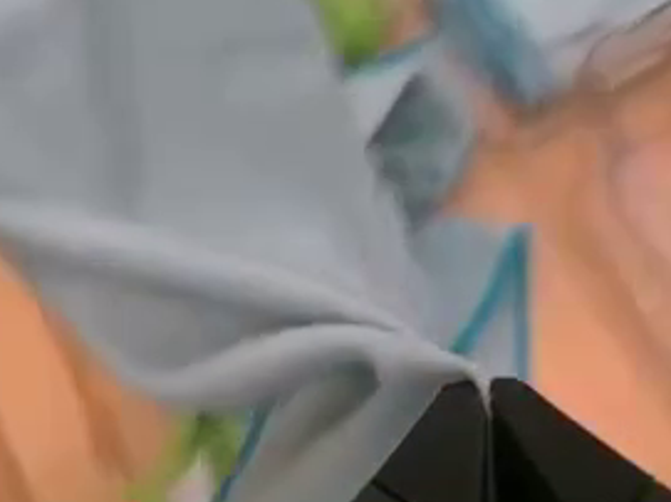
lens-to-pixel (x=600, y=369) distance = 38.1 cm
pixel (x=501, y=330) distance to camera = 38.8 cm
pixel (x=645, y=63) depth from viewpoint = 42.8 cm
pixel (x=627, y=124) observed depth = 43.0 cm
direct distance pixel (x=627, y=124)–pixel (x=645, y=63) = 3.5 cm
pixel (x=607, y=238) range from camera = 40.6 cm
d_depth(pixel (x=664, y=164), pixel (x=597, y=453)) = 34.0 cm
